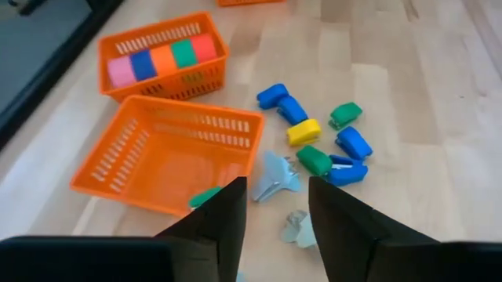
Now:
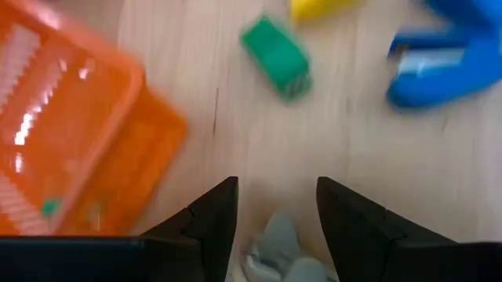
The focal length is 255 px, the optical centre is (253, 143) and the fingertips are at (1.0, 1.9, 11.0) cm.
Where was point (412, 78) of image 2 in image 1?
[335, 170]
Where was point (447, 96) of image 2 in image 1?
[348, 180]
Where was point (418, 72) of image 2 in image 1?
[337, 168]
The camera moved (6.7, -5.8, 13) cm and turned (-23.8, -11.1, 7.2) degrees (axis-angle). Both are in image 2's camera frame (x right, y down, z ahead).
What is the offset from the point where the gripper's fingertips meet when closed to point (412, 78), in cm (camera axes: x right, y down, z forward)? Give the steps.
Same point in image 1: (335, 170)
Lens distortion: small, but there's too little parallax to triangulate reliably
Estimated depth ≈ 9.8 cm
Right of the camera = (x - centre x) · depth / focal length = (412 - 253) · 9.8 / 255 = 6.1 cm
Down from the camera = (y - centre y) · depth / focal length = (78 - 143) · 9.8 / 255 = -2.5 cm
Offset = (right, down, depth) - fingertips = (6.1, -2.5, 9.8) - (1.0, 1.9, 11.0) = (5.1, -4.4, -1.2) cm
Would the fingertips close on that exact spot? no
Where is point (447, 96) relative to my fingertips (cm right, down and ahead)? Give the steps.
Same point in image 1: (348, 180)
Lens distortion: too large to triangulate
Estimated depth ≈ 9.6 cm
Right of the camera = (x - centre x) · depth / focal length = (447 - 253) · 9.6 / 255 = 7.3 cm
Down from the camera = (y - centre y) · depth / focal length = (96 - 143) · 9.6 / 255 = -1.8 cm
Offset = (right, down, depth) - fingertips = (7.3, -1.8, 9.6) - (1.0, 1.9, 11.0) = (6.3, -3.7, -1.4) cm
Would the fingertips close on that exact spot? no
